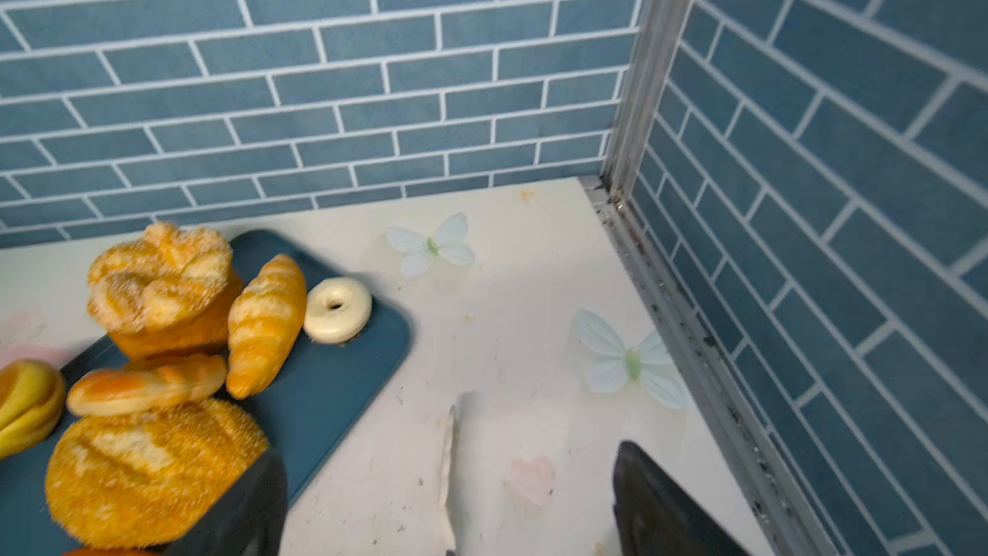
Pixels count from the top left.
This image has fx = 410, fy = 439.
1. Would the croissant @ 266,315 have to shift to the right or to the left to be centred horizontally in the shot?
right
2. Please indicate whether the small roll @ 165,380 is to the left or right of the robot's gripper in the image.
left
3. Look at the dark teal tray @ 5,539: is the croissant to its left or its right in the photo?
right
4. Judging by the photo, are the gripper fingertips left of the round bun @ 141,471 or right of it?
right
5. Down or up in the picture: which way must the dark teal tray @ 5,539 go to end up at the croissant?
up
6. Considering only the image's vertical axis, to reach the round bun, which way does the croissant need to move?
down
